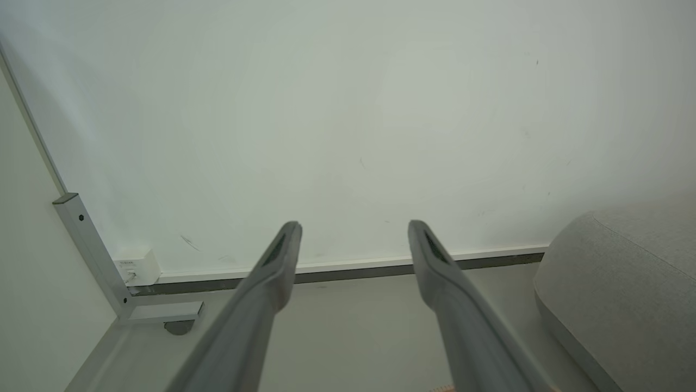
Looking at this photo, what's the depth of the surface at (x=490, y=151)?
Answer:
The camera is 67.5 cm from the surface at (x=490, y=151).
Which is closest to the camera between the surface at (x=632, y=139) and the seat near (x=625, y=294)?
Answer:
Closer: the seat near (x=625, y=294)
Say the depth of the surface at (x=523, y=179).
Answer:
It's 72.6 cm away.
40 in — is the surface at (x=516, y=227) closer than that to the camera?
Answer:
Yes
